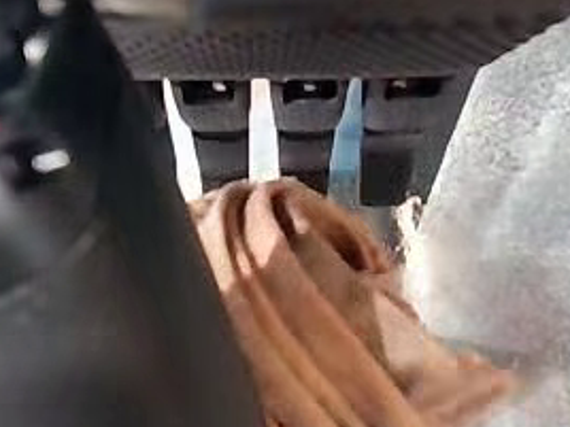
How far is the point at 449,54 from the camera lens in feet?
0.257

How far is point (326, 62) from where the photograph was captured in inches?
3.12

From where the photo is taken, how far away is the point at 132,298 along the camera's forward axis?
0.062 metres

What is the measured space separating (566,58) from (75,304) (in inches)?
27.27

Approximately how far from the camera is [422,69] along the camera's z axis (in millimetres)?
84

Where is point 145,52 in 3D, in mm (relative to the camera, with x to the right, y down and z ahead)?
(-16, -19, 75)

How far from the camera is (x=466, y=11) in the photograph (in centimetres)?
6.4

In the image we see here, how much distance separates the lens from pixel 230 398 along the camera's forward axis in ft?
0.254

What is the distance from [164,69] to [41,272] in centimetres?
3.6

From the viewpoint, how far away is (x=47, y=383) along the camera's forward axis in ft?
0.195

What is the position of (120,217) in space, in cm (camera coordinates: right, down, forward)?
(-1.6, 0.0, 6.0)

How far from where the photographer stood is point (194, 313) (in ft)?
0.234

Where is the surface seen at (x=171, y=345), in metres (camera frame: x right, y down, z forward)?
(-0.012, 0.014, 0.068)

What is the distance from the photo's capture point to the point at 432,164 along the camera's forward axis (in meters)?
0.159

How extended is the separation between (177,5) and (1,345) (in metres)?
0.035
